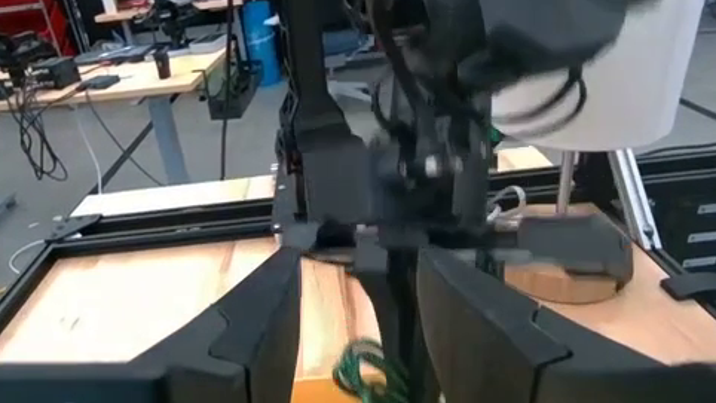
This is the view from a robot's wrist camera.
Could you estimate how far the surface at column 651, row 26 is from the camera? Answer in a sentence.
I'd say 36.6cm.
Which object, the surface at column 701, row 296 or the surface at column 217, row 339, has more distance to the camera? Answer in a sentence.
I'd go with the surface at column 701, row 296.
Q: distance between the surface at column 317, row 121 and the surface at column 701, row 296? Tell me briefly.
Straight line: 41.4cm.
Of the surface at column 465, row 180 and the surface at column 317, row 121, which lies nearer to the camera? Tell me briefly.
Should be the surface at column 465, row 180.
